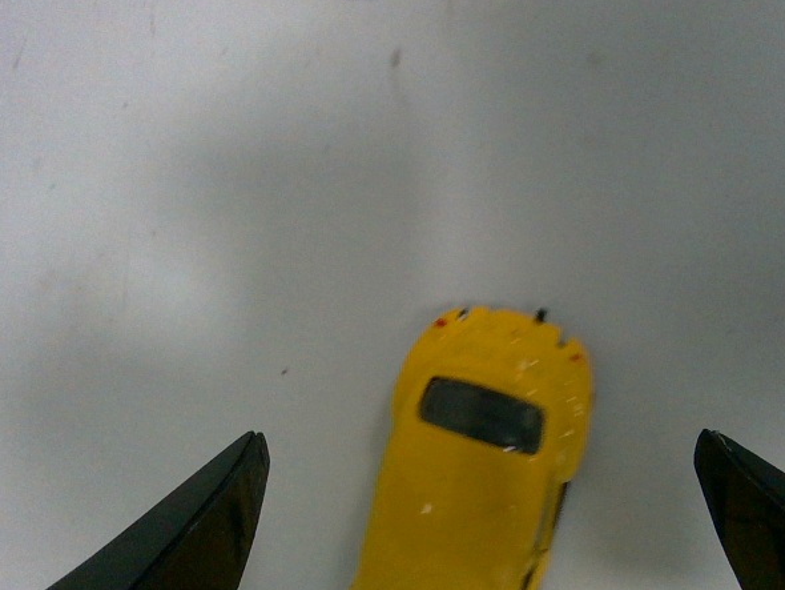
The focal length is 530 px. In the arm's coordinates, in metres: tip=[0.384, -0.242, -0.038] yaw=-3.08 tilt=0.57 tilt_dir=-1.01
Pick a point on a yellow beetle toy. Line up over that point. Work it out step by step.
Yellow beetle toy: at (475, 508)
Where the gripper would land: (472, 434)
Error right in the picture ≈ 0.001 m
Error up in the picture ≈ -0.014 m
Picture right, in the arm's axes = (cos(yaw), sin(yaw)) = (cos(-3.08), sin(-3.08)) = (-0.998, -0.062)
Picture up, in the arm's axes = (-sin(yaw), cos(yaw)) = (0.062, -0.998)
Move = error right × picture right + error up × picture up = 0.001 × (-0.998, -0.062) + (-0.014) × (0.062, -0.998) = (-0.002, 0.014) m
Goal = tip + move = (0.384, -0.242) + (-0.002, 0.014) = (0.382, -0.228) m
Distance to move = √((-0.002)² + 0.014²) = 0.014 m
Lined up to begin with (within 0.02 m)? 0.014 < 0.02, so yes
